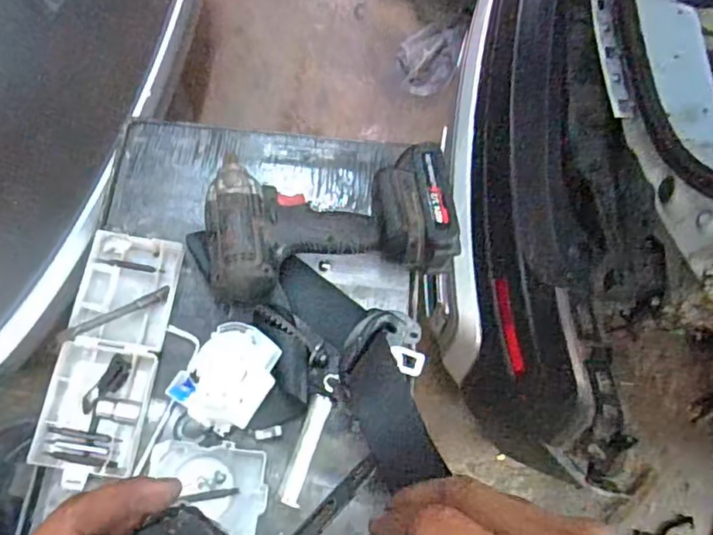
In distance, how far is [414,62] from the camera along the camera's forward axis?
1.83 metres

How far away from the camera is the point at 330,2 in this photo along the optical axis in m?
1.96

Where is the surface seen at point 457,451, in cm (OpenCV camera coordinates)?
(22.1, 41.4, 134.1)

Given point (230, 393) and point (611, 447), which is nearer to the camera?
point (230, 393)

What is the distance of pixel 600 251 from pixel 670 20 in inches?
15.14

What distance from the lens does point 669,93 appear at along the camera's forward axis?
2.981ft

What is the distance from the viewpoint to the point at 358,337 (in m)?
0.53

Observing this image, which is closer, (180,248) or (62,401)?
(62,401)

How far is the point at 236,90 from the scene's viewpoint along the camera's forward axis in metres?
1.76

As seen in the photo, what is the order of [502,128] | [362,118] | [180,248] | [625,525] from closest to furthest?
[180,248], [502,128], [625,525], [362,118]

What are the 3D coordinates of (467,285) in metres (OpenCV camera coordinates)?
(0.213, 0.034, 1.161)

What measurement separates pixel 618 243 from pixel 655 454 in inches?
25.41

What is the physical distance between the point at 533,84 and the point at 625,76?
173mm

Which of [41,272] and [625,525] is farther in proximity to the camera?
[625,525]

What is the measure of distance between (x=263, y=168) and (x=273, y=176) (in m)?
0.01

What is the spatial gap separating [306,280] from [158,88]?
0.91 meters

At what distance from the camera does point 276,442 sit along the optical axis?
520mm

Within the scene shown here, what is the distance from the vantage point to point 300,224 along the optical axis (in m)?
0.55

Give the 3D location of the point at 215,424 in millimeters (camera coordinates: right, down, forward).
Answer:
(-125, 138, 507)

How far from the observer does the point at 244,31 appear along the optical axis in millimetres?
1832

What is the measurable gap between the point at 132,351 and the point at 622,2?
3.123 feet

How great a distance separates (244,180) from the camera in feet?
1.81

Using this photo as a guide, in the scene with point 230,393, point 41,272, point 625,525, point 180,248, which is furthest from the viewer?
point 625,525
